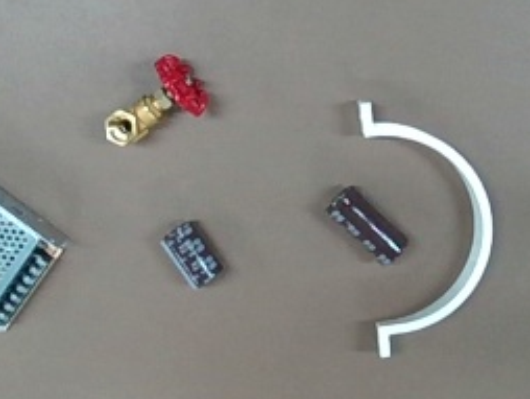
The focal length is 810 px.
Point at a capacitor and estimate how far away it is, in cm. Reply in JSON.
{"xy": [364, 224], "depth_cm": 61.1}
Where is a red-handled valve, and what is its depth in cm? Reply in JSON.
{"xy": [157, 105], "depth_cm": 60.4}
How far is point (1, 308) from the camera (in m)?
0.644
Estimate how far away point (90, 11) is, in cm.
62.1
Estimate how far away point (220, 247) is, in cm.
64.6
